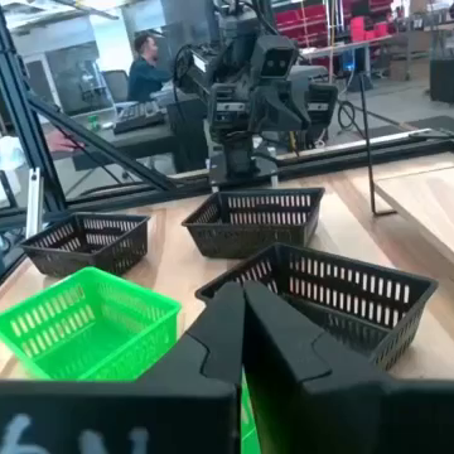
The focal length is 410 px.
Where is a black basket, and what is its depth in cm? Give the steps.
Pixel: (357, 296)
Opposite edges: (242, 262), (416, 327)
Size in pixels = sqrt((416 - 242)**2 + (327 - 262)**2) = 186 px
Actual size ~ 15.3 cm
Distance = focal length * actual size / size in pixels = 410 * 15.3 / 186 = 33.7 cm
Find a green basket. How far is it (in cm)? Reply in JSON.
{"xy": [88, 332], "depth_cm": 43.5}
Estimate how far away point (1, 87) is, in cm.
67.4
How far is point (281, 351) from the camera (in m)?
0.068
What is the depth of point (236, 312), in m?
0.084
